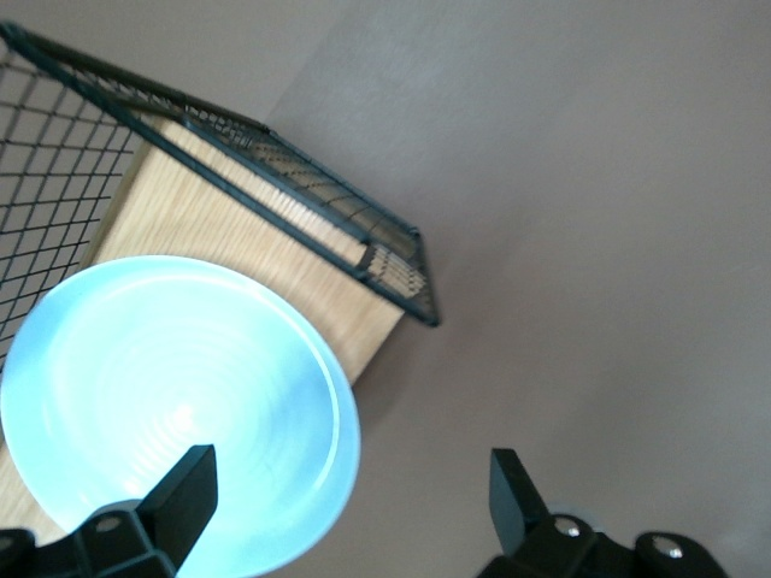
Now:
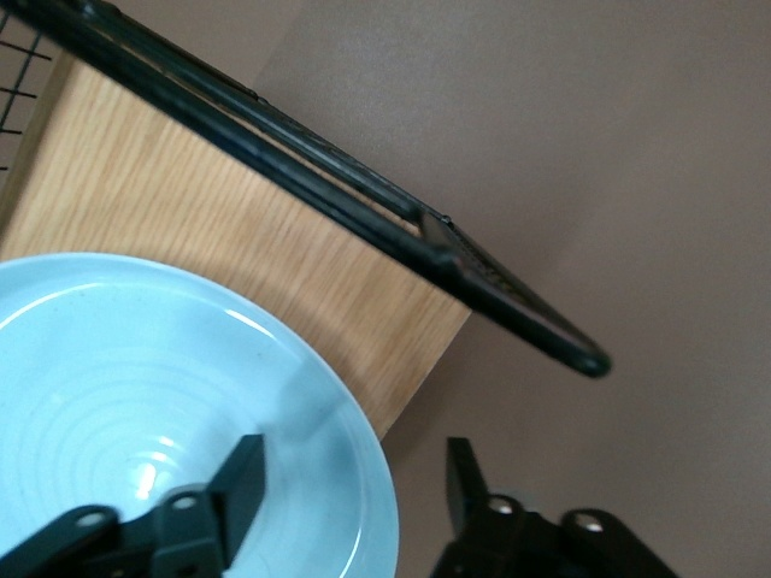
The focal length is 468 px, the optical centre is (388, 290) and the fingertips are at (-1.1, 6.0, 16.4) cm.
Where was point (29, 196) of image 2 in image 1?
[123, 216]
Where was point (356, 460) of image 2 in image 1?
[334, 396]
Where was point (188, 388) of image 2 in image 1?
[223, 344]
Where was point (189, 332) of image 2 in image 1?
[224, 307]
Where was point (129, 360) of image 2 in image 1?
[185, 325]
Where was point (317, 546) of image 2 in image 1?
[304, 458]
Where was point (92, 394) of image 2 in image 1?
[158, 347]
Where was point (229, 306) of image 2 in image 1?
[253, 291]
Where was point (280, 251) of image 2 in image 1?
[286, 257]
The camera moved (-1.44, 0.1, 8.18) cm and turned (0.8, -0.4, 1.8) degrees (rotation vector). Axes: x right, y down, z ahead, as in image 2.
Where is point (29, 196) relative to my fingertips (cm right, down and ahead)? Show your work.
In image 1: (123, 216)
Lens distortion: small
Without the rotation = (123, 216) rotated by (-0.8, 0.4, -1.8) degrees = (126, 231)
Parallax in x = 126 - 29 = 97 px
Pixels from centre = 126 - 388 = -262 px
Depth = (focal length * move right - pixels from centre * move ahead) / parallax = (468 * (-1.44) - (-262) * 8.18) / 97 = (-673.92 - (-2143.16)) / 97 = 1469.24 / 97 = 15.1 cm
Right of the camera = (x - centre x) * depth / focal length = (29 - 388) * 15.1 / 468 = -11.6 cm
Down from the camera = (y - centre y) * depth / focal length = (196 - 290) * 15.1 / 468 = -3.0 cm
Offset = (right, down, depth) - fingertips = (-11.6, -3.0, 15.1) - (-1.1, 6.0, 16.4) = (-10.5, -9.0, -1.3) cm
Between the fingers? no
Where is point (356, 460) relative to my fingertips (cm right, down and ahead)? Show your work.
In image 1: (334, 396)
Lens distortion: small
Without the rotation = (334, 396) rotated by (-0.8, 0.4, -1.8) degrees = (341, 404)
Parallax in y = 404 - 460 = -56 px
Pixels from centre = 404 - 290 = 114 px
Depth = (focal length * move down - pixels from centre * move ahead) / parallax = (468 * 0.1 - 114 * 8.18) / (-56) = (46.8 - 932.52) / (-56) = -885.72 / (-56) = 15.8 cm
Right of the camera = (x - centre x) * depth / focal length = (356 - 388) * 15.8 / 468 = -1.1 cm
Down from the camera = (y - centre y) * depth / focal length = (460 - 290) * 15.8 / 468 = 5.7 cm
Offset = (right, down, depth) - fingertips = (-1.1, 5.7, 15.8) - (-1.1, 6.0, 16.4) = (0.0, -0.3, -0.6) cm
Between the fingers? yes
